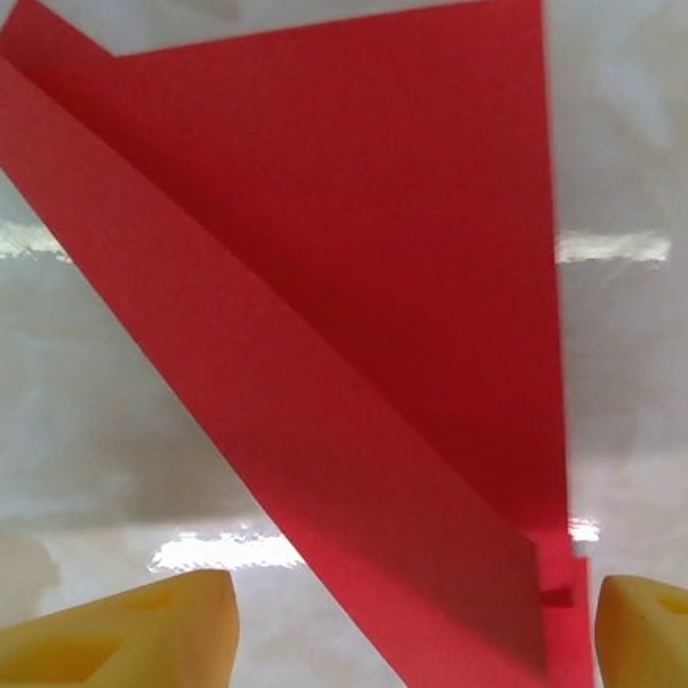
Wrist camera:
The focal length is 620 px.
**How distant is the plane at (394, 312) from the gripper fingertips? Answer in inches. A rough figure will do.**
2 in.

